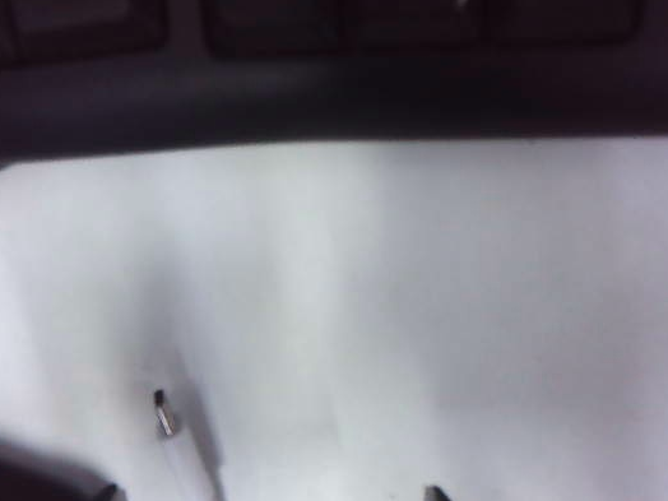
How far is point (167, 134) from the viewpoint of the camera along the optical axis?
9.4 centimetres

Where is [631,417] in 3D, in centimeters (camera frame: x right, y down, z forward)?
(6.0, 3.4, 11.8)

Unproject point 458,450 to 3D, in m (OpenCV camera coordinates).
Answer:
(0.027, 0.043, 0.124)

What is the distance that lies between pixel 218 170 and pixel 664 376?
0.324ft

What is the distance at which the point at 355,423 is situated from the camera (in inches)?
4.96

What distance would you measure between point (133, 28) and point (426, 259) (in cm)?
6.7

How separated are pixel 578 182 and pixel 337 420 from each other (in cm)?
7.0

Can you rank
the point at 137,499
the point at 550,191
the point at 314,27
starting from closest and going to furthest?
the point at 314,27
the point at 550,191
the point at 137,499

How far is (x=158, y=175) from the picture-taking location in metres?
0.122

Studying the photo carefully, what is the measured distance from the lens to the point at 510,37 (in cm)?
8.0

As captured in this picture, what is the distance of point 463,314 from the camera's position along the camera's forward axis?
119 millimetres

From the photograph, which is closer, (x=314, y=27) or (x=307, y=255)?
(x=314, y=27)

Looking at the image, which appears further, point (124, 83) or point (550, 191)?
point (550, 191)

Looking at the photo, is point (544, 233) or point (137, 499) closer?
point (544, 233)

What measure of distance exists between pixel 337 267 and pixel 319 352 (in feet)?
0.064

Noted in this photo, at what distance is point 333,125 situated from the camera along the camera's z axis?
0.295 feet

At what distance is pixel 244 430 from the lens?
0.130 metres

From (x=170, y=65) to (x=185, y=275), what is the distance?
0.050 meters

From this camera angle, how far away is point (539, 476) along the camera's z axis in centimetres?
12.2

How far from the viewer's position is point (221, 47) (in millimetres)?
86

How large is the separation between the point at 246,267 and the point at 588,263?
69 mm

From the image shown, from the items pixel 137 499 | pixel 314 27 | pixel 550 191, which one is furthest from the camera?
pixel 137 499

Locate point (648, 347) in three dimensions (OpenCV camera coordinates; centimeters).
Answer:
(6.2, 1.9, 11.5)
